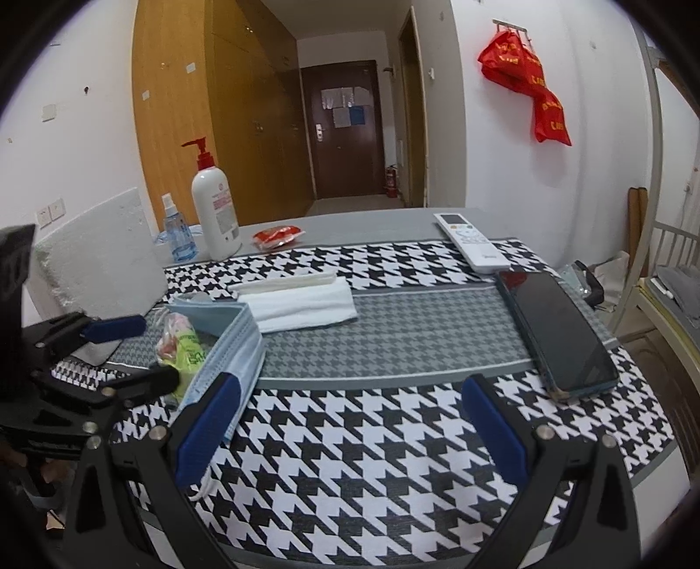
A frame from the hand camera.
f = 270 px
### Tell me which of the point at 367,387 and the remote at pixel 473,240 sits nearer to the lens. Tell me briefly.
The point at 367,387 is the nearer one.

### Depth estimate for the mask at pixel 228,350, please. In centimeters, please. Tell me briefly.
About 16.7 centimetres.

### Give me the range from the camera to the spray bottle at pixel 177,232. In centimeters, please. Tell me briefly.
About 39.2 centimetres.

### I'd like to know which is nearer the camera: the phone at pixel 556,332 or the point at 433,95. Tell me briefly.
The closer one is the phone at pixel 556,332.

### Depth to the point at 317,523, please. In centimeters, please. Tell me briefly.
The camera is 10.1 centimetres from the point at 317,523.

